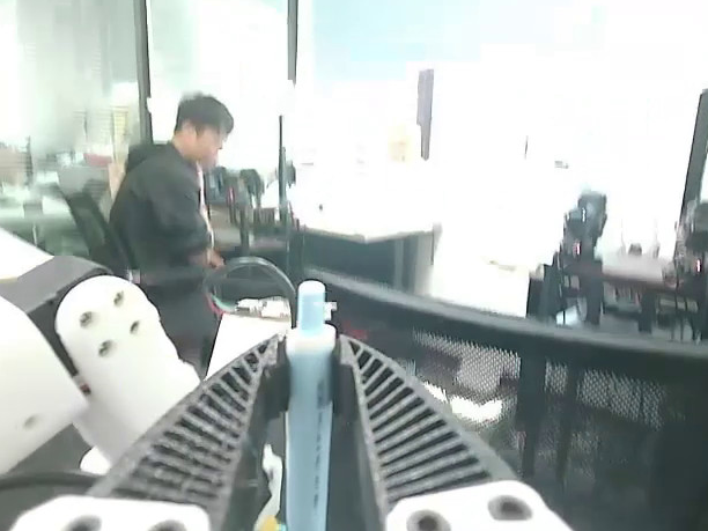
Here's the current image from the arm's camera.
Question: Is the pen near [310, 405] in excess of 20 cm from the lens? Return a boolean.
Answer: false

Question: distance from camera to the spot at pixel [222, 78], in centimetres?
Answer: approx. 315.2 cm

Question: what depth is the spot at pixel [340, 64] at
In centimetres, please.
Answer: approx. 321.8 cm

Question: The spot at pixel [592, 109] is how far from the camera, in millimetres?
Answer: approx. 2367 mm

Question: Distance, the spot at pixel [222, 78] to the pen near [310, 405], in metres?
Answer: approx. 3.332 m

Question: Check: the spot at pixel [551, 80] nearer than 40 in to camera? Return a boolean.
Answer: false

